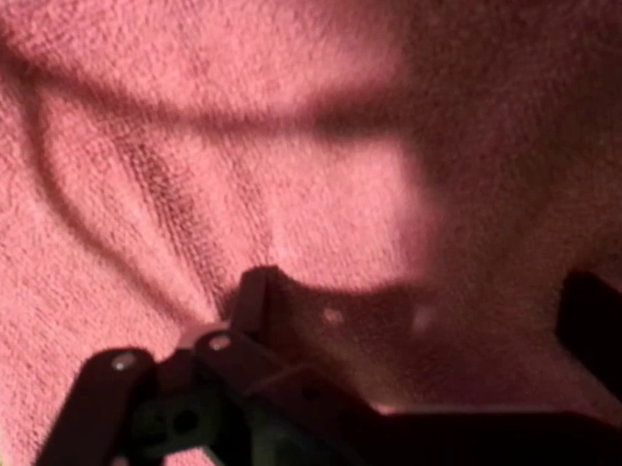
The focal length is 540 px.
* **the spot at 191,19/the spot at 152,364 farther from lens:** the spot at 191,19
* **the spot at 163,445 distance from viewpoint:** 112 millimeters
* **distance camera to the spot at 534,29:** 134 millimeters
